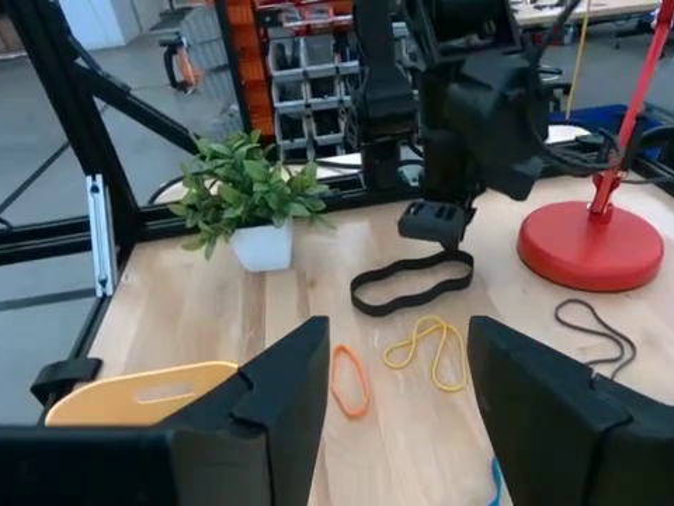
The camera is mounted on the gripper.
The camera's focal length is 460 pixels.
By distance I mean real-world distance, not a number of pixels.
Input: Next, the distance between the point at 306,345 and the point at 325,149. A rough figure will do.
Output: 2.2 meters
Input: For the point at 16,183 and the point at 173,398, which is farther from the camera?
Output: the point at 16,183
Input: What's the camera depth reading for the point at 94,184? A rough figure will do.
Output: 0.6 meters
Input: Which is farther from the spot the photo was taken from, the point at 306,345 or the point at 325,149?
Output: the point at 325,149
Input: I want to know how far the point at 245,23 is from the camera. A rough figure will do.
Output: 2.2 meters
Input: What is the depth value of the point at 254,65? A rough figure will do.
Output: 2.3 meters
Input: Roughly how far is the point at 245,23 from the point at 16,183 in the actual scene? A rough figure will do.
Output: 1.8 meters
